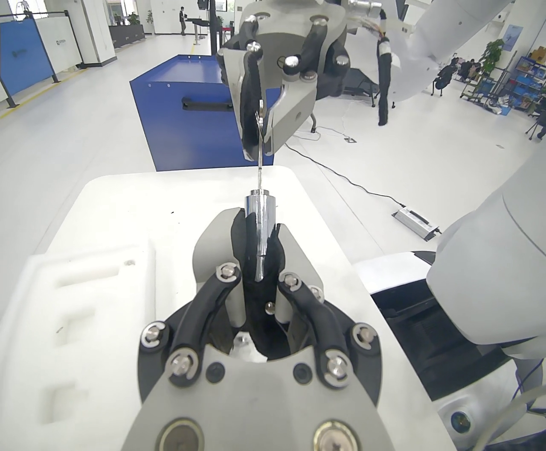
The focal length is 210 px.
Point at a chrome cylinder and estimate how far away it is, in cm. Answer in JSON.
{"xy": [260, 204], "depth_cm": 12.2}
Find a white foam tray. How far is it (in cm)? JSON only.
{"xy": [76, 315], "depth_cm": 27.8}
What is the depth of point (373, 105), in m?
3.588
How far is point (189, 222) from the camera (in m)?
0.464
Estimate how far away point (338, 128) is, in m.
2.675
